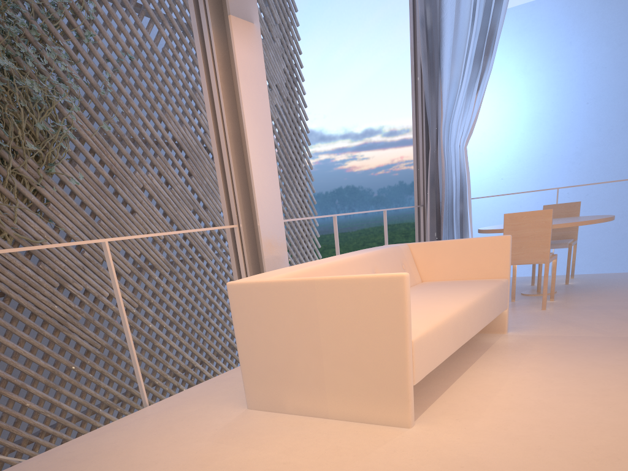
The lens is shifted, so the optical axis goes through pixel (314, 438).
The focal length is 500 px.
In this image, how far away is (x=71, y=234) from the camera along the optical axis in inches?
113

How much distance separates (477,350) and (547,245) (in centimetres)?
76

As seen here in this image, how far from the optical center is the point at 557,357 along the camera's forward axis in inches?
61.5

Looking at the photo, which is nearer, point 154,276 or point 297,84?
point 154,276

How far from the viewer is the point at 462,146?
9.81 ft

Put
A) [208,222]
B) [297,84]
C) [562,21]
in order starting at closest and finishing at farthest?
[208,222] < [297,84] < [562,21]

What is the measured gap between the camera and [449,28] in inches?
111

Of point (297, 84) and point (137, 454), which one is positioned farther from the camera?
point (297, 84)

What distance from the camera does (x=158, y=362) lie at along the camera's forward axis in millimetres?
3633

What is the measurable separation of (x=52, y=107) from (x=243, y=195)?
157 cm

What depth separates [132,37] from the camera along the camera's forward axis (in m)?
3.20

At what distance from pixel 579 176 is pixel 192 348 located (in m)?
7.21

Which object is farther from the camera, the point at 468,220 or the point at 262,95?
the point at 468,220

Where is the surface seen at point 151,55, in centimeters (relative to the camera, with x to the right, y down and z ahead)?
(-106, -248, 327)

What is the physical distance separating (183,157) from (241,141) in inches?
86.9

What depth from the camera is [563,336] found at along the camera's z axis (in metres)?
1.78

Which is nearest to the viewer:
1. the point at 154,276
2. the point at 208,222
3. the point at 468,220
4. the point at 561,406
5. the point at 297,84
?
the point at 561,406

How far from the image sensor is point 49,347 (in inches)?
113

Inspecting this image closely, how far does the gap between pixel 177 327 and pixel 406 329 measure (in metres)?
2.95

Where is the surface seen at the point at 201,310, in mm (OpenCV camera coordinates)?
(-874, -993, 3920)

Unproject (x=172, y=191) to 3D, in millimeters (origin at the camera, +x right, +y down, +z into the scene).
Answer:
(-996, -1732, 3541)

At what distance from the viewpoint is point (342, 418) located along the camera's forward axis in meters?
1.27

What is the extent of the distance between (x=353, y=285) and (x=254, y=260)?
892mm
